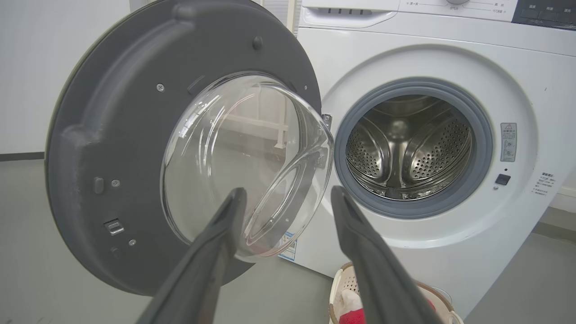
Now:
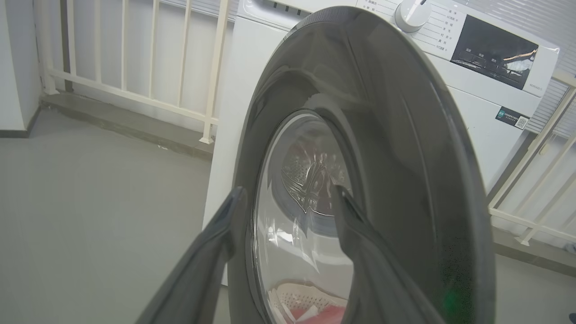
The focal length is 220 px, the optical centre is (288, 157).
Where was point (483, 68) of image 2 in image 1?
[553, 21]
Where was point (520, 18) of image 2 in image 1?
out of view
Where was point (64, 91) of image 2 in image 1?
hidden
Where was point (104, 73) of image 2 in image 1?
hidden
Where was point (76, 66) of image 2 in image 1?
hidden
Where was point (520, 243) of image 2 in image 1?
out of view
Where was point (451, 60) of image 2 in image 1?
[512, 21]
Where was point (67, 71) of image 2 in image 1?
hidden
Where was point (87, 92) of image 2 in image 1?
hidden
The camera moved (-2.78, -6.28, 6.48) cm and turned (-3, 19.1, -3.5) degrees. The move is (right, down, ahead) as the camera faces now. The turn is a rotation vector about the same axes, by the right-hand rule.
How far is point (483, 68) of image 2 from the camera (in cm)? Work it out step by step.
Match in image 1: (553, 21)
Lens distortion: too large to triangulate
Estimated depth ≈ 39.1 cm
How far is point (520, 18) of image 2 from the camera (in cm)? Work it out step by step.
Match in image 1: out of view, so can't triangulate
Estimated depth ≈ 37.7 cm
